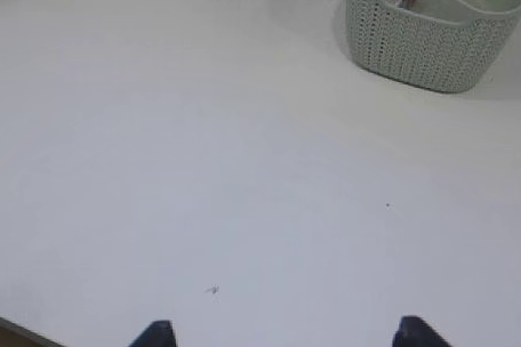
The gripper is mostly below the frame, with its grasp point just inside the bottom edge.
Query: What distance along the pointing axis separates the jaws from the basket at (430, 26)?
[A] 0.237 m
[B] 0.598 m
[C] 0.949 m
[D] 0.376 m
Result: [D]
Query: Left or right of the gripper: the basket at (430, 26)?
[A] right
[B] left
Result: [A]
